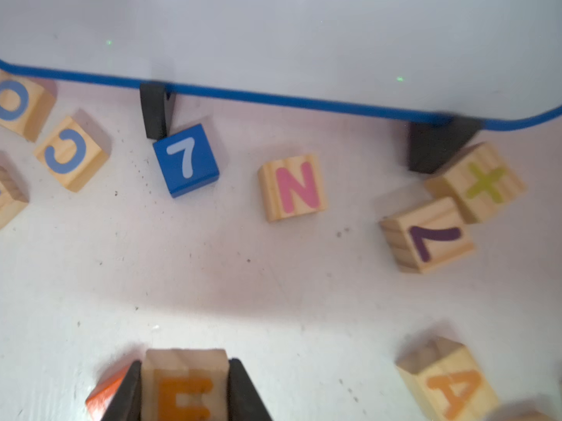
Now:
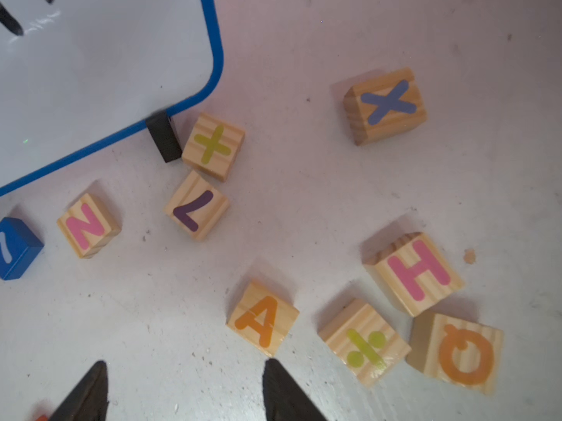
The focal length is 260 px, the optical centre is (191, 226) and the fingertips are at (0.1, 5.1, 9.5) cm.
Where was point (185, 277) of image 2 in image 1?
[368, 299]
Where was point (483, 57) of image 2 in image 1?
out of view
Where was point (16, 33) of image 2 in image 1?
out of view
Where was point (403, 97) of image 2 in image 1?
out of view
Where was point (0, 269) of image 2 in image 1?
[171, 178]
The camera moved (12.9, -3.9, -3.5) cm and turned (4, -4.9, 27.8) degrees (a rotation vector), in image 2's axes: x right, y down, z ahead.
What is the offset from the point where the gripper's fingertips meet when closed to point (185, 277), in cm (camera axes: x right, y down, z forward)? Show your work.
In image 1: (368, 299)
Lens distortion: small
Without the rotation = (368, 299) rotated by (-4, 4.9, -27.8) degrees = (424, 219)
Disparity in x = 424 - 185 = 239 px
Pixels from centre = 424 - 191 = 233 px
Depth = (focal length × move right - pixels from centre × move ahead) / disparity = (260 × 12.9 - 233 × (-3.5)) / 239 = (3354 - (-815.5)) / 239 = 4169.5 / 239 = 17.4 cm
Right of the camera ≈ -0.4 cm
Down from the camera ≈ 3.2 cm
Offset = (right, down, depth) - fingertips = (-0.4, 3.2, 17.4) - (0.1, 5.1, 9.5) = (-0.5, -1.9, 7.9) cm
Is that point where the fingertips would close? no
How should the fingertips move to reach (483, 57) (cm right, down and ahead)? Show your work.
In image 1: out of view, so can't triangulate
Depth ≈ 15.7 cm
Right of the camera ≈ 17.7 cm
Down from the camera ≈ -9.5 cm
Offset = (right, down, depth) - fingertips = (17.7, -9.5, 15.7) - (0.1, 5.1, 9.5) = (17.6, -14.6, 6.2) cm
Is that point where the fingertips would close? no
